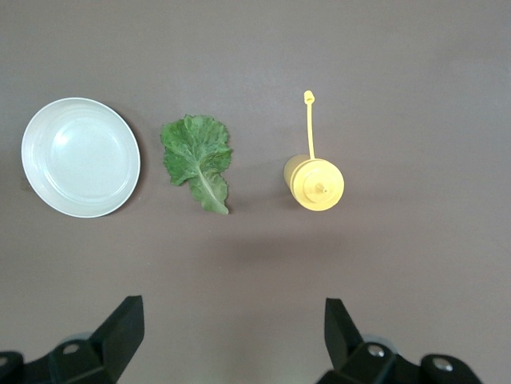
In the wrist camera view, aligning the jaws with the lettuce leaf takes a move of 9.1 cm to the left and 10.6 cm up.
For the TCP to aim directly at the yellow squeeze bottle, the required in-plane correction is 8.0 cm to the right and 5.1 cm up.
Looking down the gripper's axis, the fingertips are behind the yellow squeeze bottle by 20.5 cm.
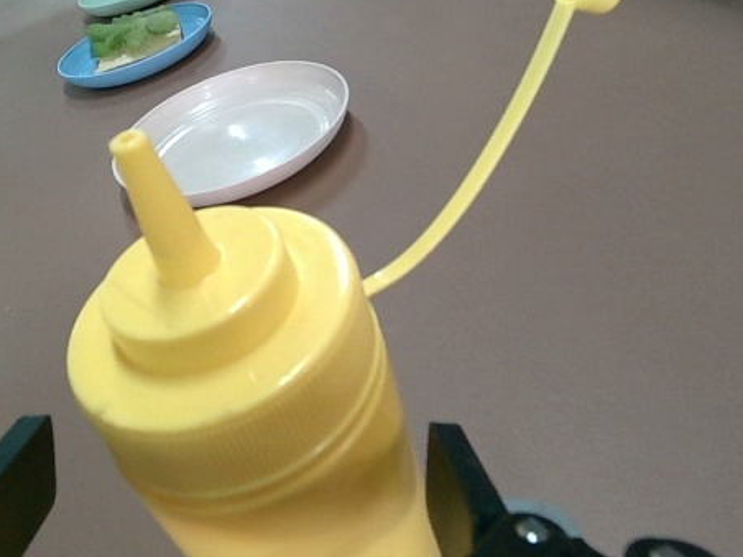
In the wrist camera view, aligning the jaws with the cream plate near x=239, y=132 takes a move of 2.7 cm to the left and 7.7 cm up.
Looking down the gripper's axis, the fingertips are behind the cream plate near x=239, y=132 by 38.0 cm.
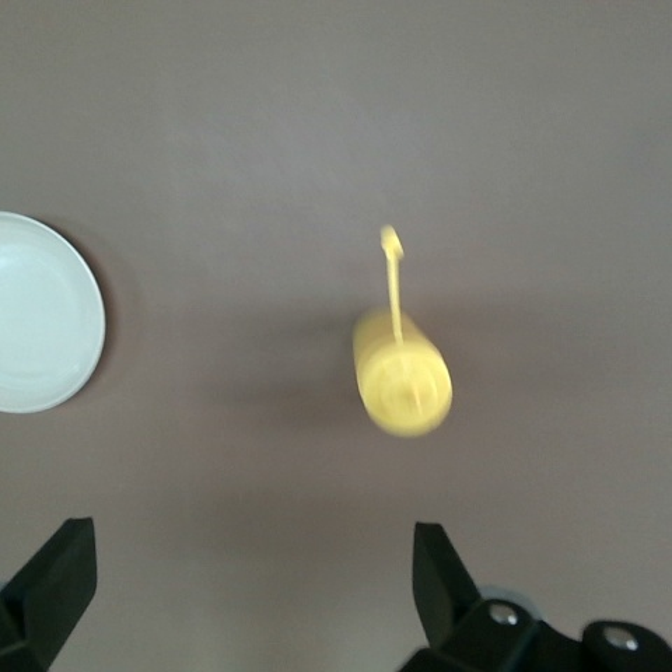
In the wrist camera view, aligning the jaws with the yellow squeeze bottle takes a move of 8.6 cm to the right and 0.6 cm up.
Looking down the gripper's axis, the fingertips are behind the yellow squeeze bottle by 19.8 cm.
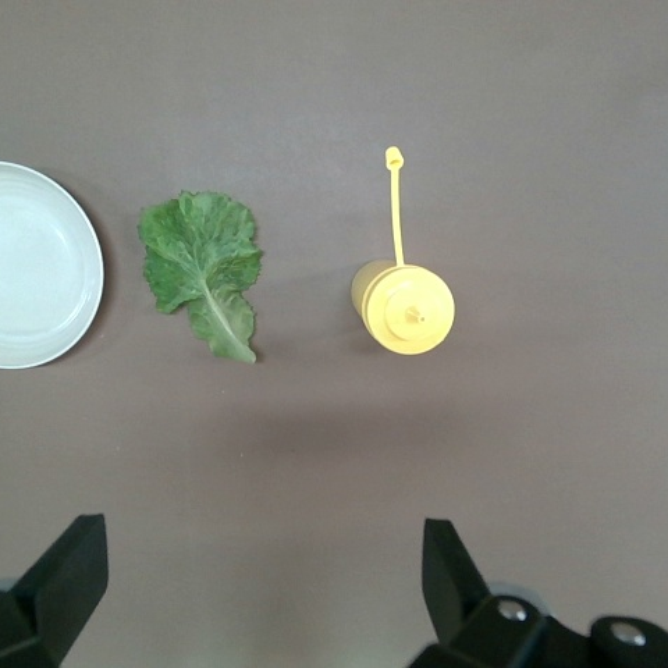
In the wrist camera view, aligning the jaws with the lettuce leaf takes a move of 8.2 cm to the left and 9.4 cm up.
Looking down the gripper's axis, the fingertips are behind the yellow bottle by 21.0 cm.
